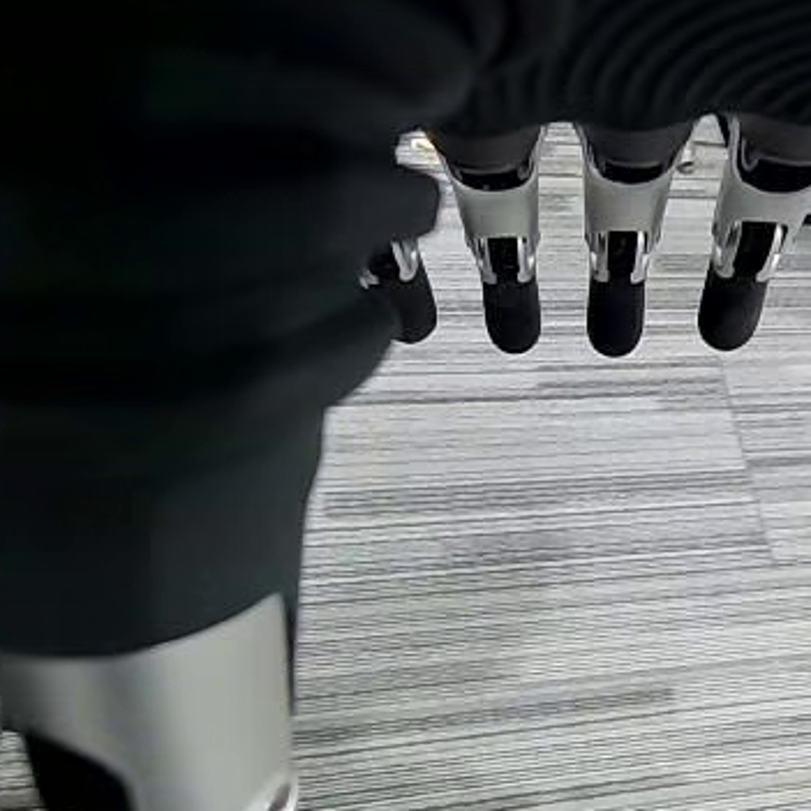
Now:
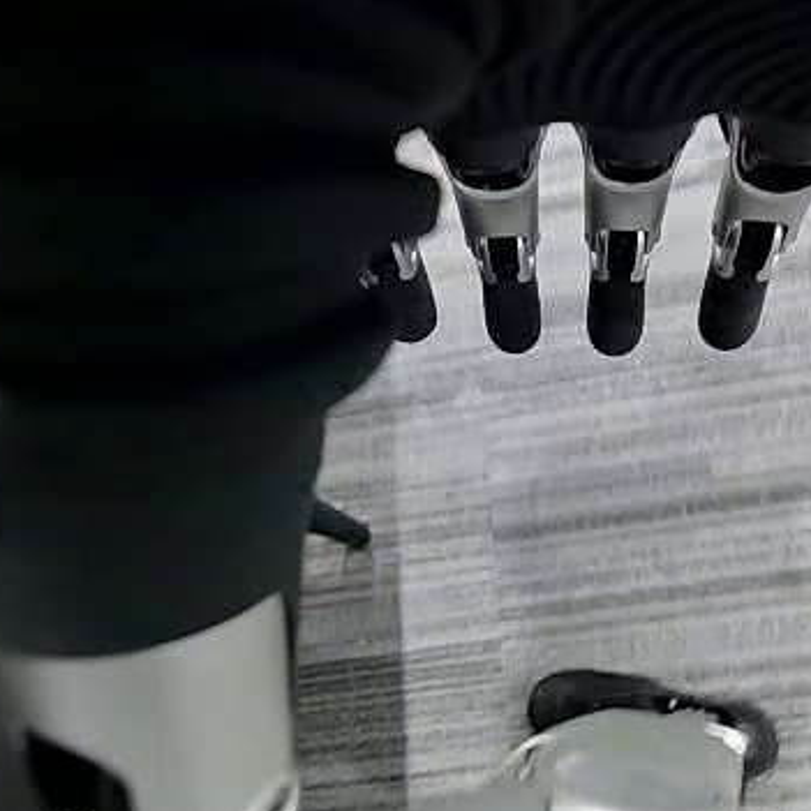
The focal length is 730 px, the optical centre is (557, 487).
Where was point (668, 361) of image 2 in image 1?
[482, 562]
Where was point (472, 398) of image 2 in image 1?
hidden
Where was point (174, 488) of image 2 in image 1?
on the gripper
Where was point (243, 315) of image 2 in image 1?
on the gripper
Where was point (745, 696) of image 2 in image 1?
out of view
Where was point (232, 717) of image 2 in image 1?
on the gripper
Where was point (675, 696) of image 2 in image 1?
out of view
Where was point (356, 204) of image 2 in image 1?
on the gripper
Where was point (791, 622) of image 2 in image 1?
out of view
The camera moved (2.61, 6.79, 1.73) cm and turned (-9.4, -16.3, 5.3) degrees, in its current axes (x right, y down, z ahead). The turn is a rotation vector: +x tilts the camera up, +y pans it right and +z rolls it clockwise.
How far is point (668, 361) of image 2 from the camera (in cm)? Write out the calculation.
In image 1: (482, 562)
Lens distortion: small
With the camera's turn undone = (482, 562) rotated by (9.4, 16.3, -5.3) degrees = (693, 438)
Parallax in y = 438 - 361 = 77 px
Pixels from centre = 438 - 487 = -49 px
Depth = (focal length * move down - pixels from centre * move ahead) / parallax = (730 * 6.79 - (-49) * 1.73) / 77 = (4956.7 - (-84.77)) / 77 = 5041.47 / 77 = 65.5 cm
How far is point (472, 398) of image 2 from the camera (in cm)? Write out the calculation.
In image 1: hidden, so can't triangulate
Estimated depth: about 67.0 cm
